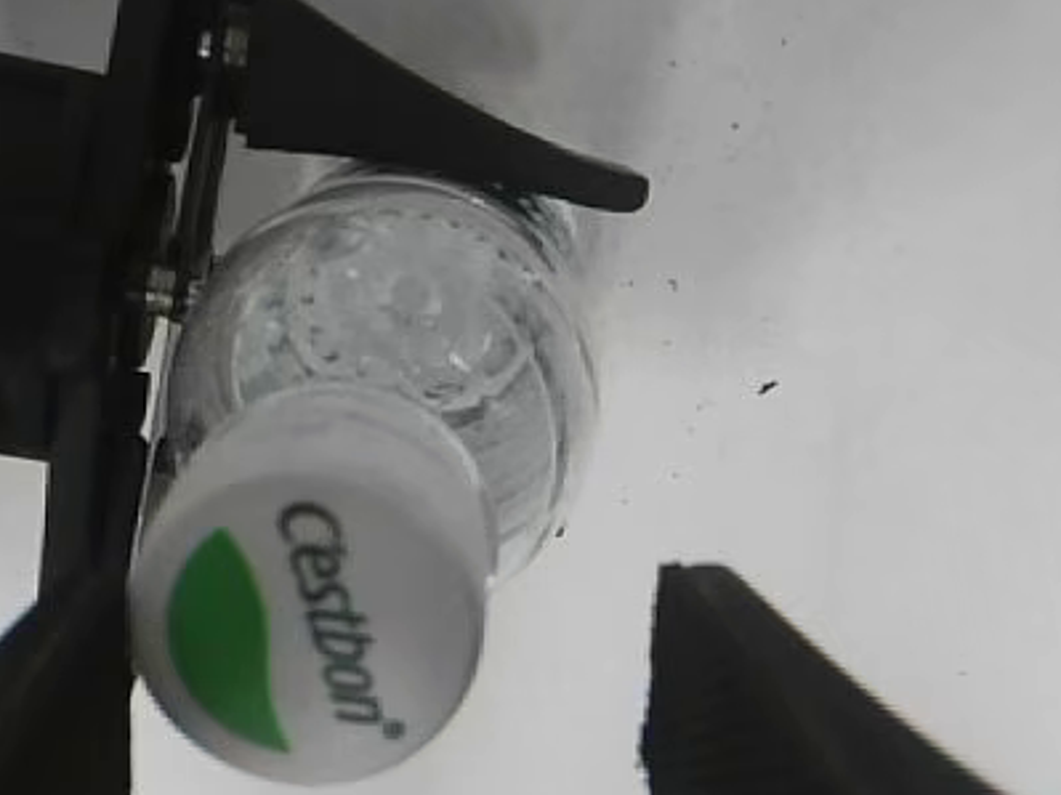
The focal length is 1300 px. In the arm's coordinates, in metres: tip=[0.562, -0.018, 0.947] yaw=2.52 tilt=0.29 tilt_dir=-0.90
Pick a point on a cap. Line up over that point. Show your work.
Cap: pixel (312, 615)
Spot straight below the gripper: (393, 665)
Error right in the picture ≈ -0.005 m
Error up in the picture ≈ 0.009 m
Picture right, in the arm's axes = (cos(yaw), sin(yaw)) = (cos(2.52), sin(2.52)) = (-0.813, 0.582)
Picture up, in the arm's axes = (-sin(yaw), cos(yaw)) = (-0.582, -0.813)
Move = error right * picture right + error up * picture up = -0.005 * (-0.813, 0.582) + 0.009 * (-0.582, -0.813) = (-0.001, -0.010) m
New position = tip + move = (0.562, -0.018) + (-0.001, -0.010) = (0.561, -0.028) m
Length of the move = sqrt((-0.001)^2 + (-0.010)^2) = 0.010 m
Lined up to begin with (within 0.02 m)? 0.010 < 0.02, so yes
